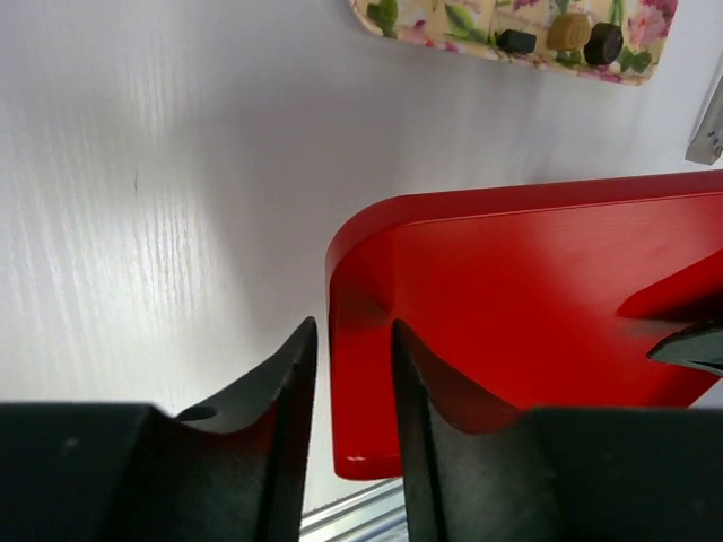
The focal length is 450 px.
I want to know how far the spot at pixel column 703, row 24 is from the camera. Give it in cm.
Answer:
The estimated depth of the spot at pixel column 703, row 24 from the camera is 40cm.
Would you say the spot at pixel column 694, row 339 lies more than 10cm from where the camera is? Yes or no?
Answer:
yes
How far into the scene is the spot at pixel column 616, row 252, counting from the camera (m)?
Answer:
From the viewpoint of this photo, the spot at pixel column 616, row 252 is 0.14m away.
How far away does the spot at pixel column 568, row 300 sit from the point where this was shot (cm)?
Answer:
From the viewpoint of this photo, the spot at pixel column 568, row 300 is 16cm away.
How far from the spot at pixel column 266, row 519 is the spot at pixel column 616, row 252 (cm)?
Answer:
The estimated distance from the spot at pixel column 266, row 519 to the spot at pixel column 616, row 252 is 13cm.
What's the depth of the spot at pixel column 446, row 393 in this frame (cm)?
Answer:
The spot at pixel column 446, row 393 lies at roughly 8cm from the camera.
